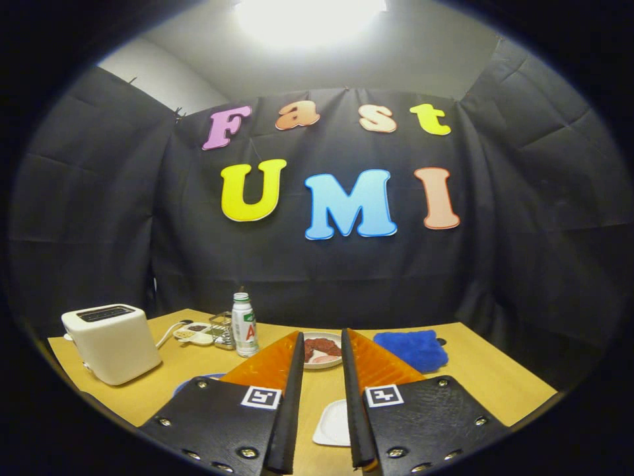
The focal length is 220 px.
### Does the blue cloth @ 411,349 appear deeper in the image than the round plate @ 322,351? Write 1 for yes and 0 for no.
0

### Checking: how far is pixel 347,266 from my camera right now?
About 83.7 cm.

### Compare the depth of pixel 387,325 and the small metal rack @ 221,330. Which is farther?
Pixel 387,325.

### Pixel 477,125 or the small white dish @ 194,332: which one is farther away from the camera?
Pixel 477,125.

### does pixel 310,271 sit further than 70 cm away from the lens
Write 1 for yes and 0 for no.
1

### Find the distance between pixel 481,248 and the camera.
About 72.7 cm.

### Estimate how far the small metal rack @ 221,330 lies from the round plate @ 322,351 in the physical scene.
About 31.2 cm.

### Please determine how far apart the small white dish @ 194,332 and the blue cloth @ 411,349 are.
About 66.5 cm.

